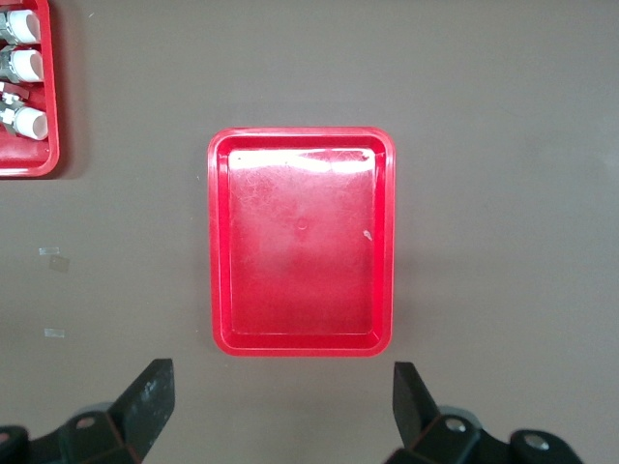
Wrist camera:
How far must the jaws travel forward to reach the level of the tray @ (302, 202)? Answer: 409 millimetres
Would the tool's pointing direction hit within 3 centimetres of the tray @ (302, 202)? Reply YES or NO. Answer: NO
